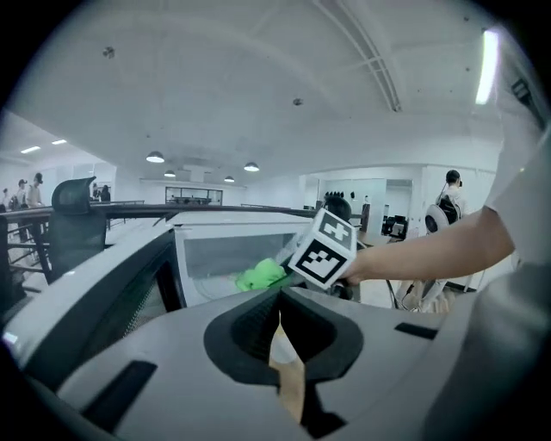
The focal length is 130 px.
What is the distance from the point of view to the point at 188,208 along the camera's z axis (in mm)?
688

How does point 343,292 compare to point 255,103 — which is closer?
point 343,292

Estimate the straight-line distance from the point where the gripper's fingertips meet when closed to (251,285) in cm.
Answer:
18.2

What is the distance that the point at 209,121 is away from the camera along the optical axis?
9.172 ft

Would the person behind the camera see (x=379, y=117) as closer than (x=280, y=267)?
No

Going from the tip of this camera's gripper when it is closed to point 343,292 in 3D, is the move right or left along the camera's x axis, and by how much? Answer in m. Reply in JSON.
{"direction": "right", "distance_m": 0.106}

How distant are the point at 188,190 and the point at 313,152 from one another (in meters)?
5.70

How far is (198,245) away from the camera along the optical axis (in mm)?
447

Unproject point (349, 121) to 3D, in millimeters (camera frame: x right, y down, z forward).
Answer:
(1789, -2504, 2505)

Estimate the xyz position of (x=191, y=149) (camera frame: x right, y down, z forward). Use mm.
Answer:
(-3029, -2556, 3752)

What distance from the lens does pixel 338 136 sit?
109.70 inches

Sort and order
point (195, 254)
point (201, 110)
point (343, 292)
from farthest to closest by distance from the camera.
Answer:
point (201, 110), point (195, 254), point (343, 292)

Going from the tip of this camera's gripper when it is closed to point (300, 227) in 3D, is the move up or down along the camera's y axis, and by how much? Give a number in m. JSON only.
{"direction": "up", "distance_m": 0.036}

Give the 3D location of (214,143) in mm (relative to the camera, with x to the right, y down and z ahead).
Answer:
(-2110, -2641, 3743)

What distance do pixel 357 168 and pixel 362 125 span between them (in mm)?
1067

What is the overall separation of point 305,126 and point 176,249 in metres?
4.19

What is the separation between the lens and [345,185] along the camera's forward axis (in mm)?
4611

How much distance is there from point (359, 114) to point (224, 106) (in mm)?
3267

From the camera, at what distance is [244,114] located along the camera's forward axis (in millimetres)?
2729

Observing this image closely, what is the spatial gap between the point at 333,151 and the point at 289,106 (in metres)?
1.56

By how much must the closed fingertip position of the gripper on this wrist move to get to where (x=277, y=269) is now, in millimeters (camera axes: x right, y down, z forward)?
(-8, 44, 148)

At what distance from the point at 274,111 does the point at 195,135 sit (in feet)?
8.12

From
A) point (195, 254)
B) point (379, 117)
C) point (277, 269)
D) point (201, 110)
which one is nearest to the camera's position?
point (277, 269)

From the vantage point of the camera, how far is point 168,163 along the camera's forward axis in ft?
13.29

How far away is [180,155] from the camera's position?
3877mm

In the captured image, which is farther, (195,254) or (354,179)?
(354,179)

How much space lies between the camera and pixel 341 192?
4.75m
